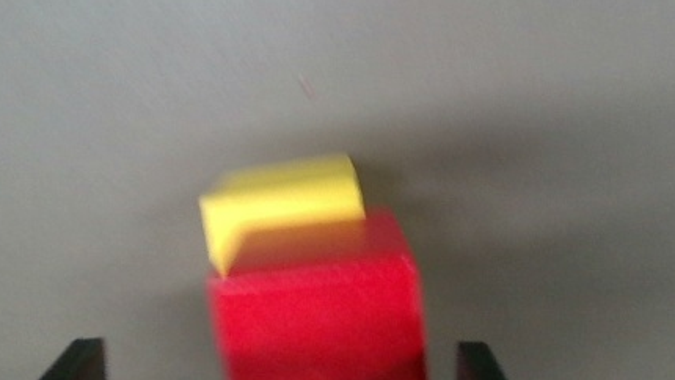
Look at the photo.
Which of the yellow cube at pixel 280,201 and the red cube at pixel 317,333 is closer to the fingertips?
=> The red cube.
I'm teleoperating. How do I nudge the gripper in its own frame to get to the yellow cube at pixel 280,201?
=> Left by 0.1 inches, up by 1.3 inches, forward by 2.0 inches.
